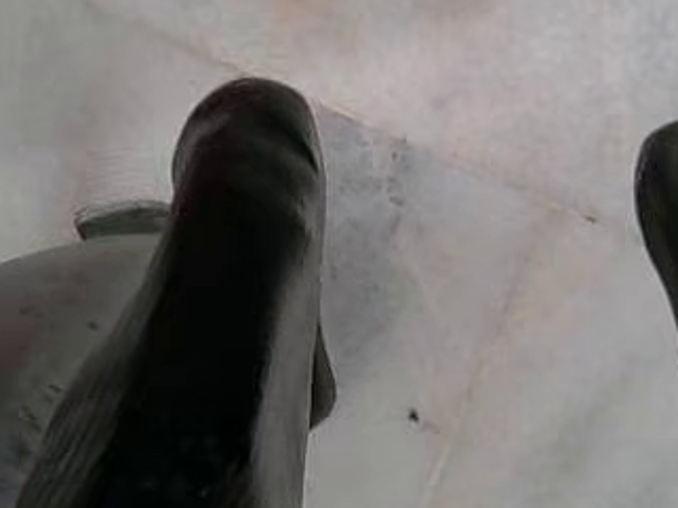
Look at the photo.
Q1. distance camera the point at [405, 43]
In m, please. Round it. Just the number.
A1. 0.62

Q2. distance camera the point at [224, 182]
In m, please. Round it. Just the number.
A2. 0.07

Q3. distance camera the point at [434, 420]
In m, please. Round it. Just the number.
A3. 0.65

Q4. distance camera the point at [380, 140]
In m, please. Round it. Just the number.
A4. 0.63

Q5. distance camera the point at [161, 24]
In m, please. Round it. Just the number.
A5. 0.63

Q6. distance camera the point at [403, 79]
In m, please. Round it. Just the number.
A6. 0.62

